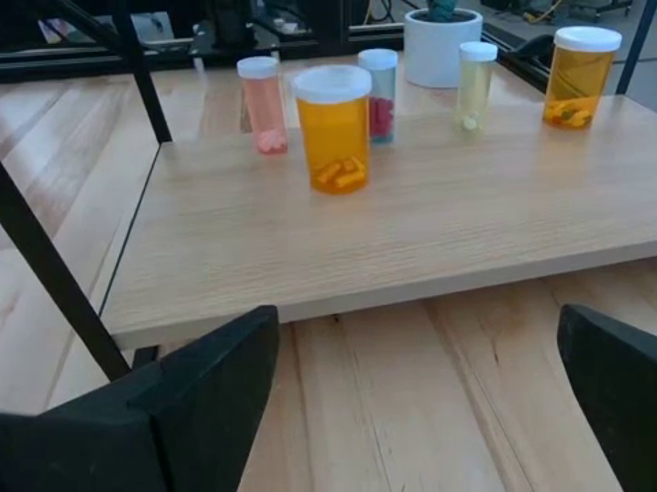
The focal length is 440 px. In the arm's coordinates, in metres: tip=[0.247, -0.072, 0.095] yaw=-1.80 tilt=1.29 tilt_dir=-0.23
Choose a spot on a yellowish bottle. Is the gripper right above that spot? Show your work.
Yellowish bottle: pixel (477, 52)
Going straight down, the gripper lands: below the picture
Offset right in the picture ≈ 0.061 m
Offset up in the picture ≈ 0.269 m
Picture right, in the arm's axes = (cos(yaw), sin(yaw)) = (cos(-1.80), sin(-1.80)) = (-0.227, -0.974)
Picture up, in the arm's axes = (-sin(yaw), cos(yaw)) = (0.974, -0.227)
Move = offset right × picture right + offset up × picture up = 0.061 × (-0.227, -0.974) + 0.269 × (0.974, -0.227) = (0.248, -0.120) m
New position = tip + move = (0.247, -0.072) + (0.248, -0.120) = (0.495, -0.192) m
Length of the move = √(0.248² + (-0.120)²) = 0.276 m
Lined up (within 0.02 m)? 0.276 ≥ 0.02, so no
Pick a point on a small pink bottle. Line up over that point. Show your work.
Small pink bottle: pixel (258, 69)
Going straight down, the gripper lands: below the picture
Offset right in the picture ≈ -0.093 m
Offset up in the picture ≈ 0.236 m
Picture right, in the arm's axes = (cos(yaw), sin(yaw)) = (cos(-1.80), sin(-1.80)) = (-0.227, -0.974)
Picture up, in the arm's axes = (-sin(yaw), cos(yaw)) = (0.974, -0.227)
Move = offset right × picture right + offset up × picture up = -0.093 × (-0.227, -0.974) + 0.236 × (0.974, -0.227) = (0.251, 0.037) m
New position = tip + move = (0.247, -0.072) + (0.251, 0.037) = (0.498, -0.035) m
Length of the move = √(0.251² + 0.037²) = 0.254 m
Lined up to begin with (within 0.02 m)? 0.254 ≥ 0.02, so no
